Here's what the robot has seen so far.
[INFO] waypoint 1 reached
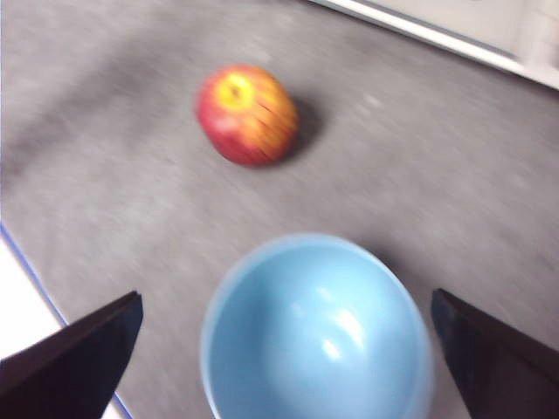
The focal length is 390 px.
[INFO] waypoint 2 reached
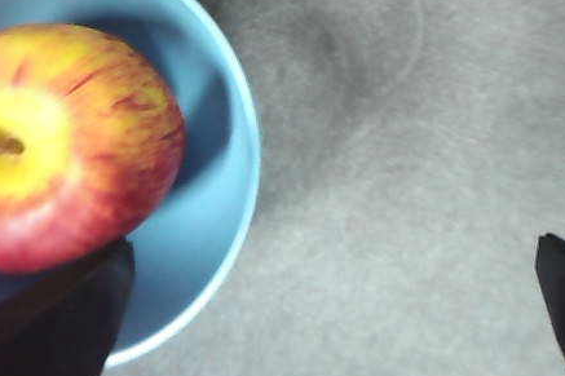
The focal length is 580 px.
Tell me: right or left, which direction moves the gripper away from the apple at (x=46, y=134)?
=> right
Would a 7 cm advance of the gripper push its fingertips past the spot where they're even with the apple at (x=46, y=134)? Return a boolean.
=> true
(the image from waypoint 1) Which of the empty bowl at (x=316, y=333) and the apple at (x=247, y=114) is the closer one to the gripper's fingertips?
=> the empty bowl
